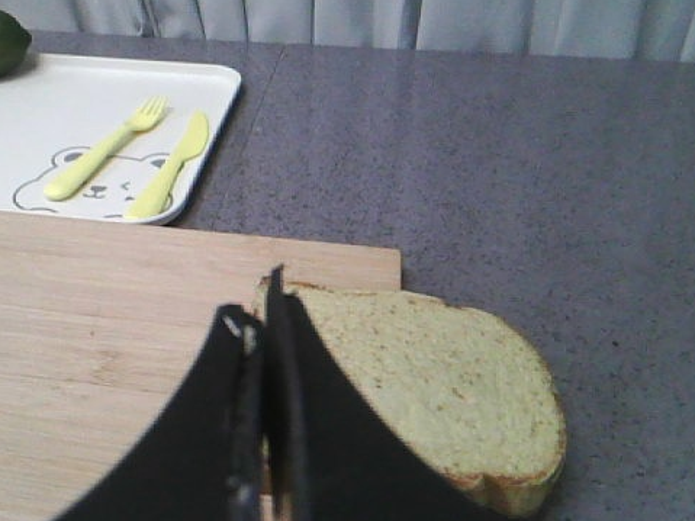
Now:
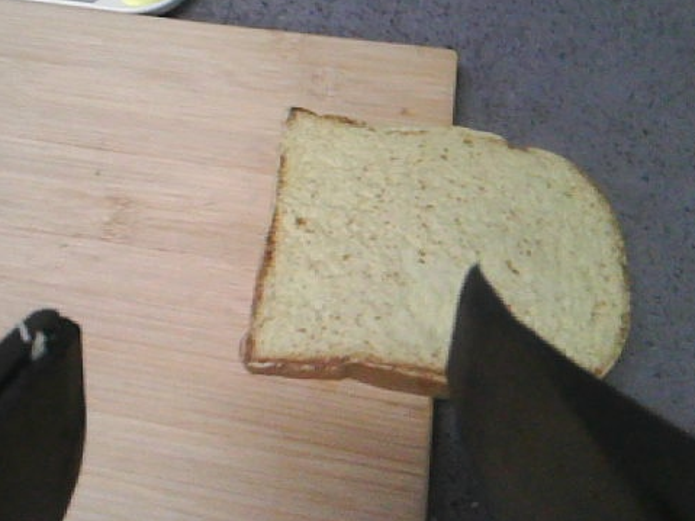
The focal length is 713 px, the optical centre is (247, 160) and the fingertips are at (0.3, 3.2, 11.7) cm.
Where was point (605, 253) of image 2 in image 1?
[537, 384]
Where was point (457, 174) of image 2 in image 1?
[405, 324]
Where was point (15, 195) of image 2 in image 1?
[16, 349]
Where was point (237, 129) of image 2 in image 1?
[216, 302]
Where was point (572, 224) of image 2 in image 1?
[506, 363]
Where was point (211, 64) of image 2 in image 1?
[195, 257]
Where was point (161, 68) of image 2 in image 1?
[153, 259]
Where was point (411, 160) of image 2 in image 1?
[365, 313]
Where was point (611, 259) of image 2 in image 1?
[543, 388]
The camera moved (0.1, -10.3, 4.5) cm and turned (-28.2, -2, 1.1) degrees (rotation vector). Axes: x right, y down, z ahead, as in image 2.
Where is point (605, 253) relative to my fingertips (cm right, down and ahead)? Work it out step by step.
Same point in image 1: (537, 384)
Lens distortion: small
Without the rotation = (537, 384) rotated by (28.2, 2, -1.1) degrees = (559, 19)
Disparity in y = 19 − 253 = -234 px
Pixels from centre = 19 − 160 = -141 px
Depth = (focal length × move down − pixels from centre × move ahead) / disparity = (713 × (-10.3) − (-141) × 4.5) / (-234) = (-7343.9 − (-634.5)) / (-234) = -6709.4 / (-234) = 28.7 cm
Right of the camera = (x − centre x) × depth / focal length = (605 − 247) × 28.7 / 713 = 14.4 cm
Down from the camera = (y − centre y) × depth / focal length = (253 − 160) × 28.7 / 713 = 3.7 cm
Offset = (right, down, depth) − fingertips = (14.4, 3.7, 28.7) − (0.3, 3.2, 11.7) = (14.1, 0.5, 17.0) cm
Between the fingers? no
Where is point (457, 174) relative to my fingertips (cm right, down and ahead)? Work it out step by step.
Same point in image 1: (405, 324)
Lens distortion: small
Without the rotation = (405, 324) rotated by (28.2, 2, -1.1) degrees = (433, -38)
Disparity in y = -38 − 174 = -212 px
Pixels from centre = -38 − 160 = -198 px
Depth = (focal length × move down − pixels from centre × move ahead) / disparity = (713 × (-10.3) − (-198) × 4.5) / (-212) = (-7343.9 − (-891)) / (-212) = -6452.9 / (-212) = 30.4 cm
Right of the camera = (x − centre x) × depth / focal length = (457 − 247) × 30.4 / 713 = 9.0 cm
Down from the camera = (y − centre y) × depth / focal length = (174 − 160) × 30.4 / 713 = 0.6 cm
Offset = (right, down, depth) − fingertips = (9.0, 0.6, 30.4) − (0.3, 3.2, 11.7) = (8.7, -2.6, 18.7) cm
Between the fingers? no
